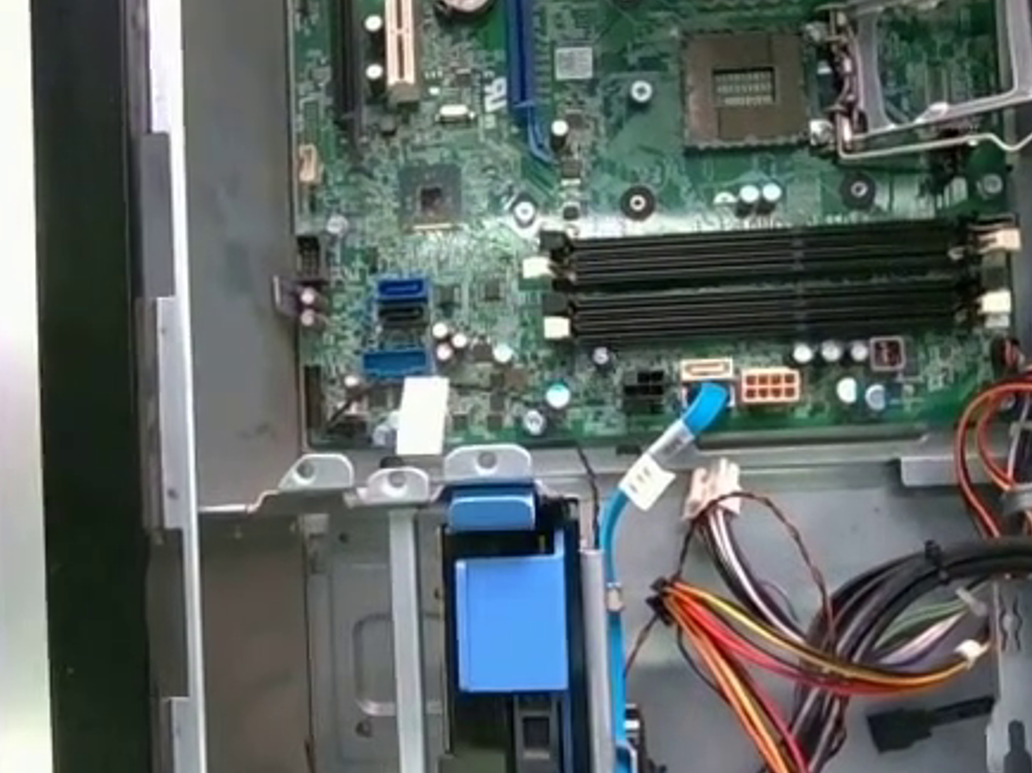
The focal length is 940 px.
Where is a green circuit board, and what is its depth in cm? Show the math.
Location: (445, 184)
Endpoints: (297, 173), (1003, 163)
Size in pixels = sqrt((1003 - 297)^2 + (173 - 163)^2) = 706 px
True size ≈ 24.2 cm
Distance = focal length * true size / size in pixels = 940 * 24.2 / 706 = 32.2 cm
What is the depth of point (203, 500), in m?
0.184
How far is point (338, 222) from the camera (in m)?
0.330
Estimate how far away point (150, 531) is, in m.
0.177
